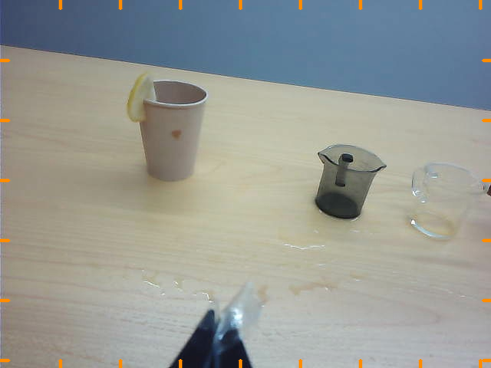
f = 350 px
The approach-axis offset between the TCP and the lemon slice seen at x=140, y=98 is 25.4 centimetres.
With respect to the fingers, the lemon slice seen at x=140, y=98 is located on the left.
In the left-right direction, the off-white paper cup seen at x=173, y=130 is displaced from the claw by 7.2 centimetres left.
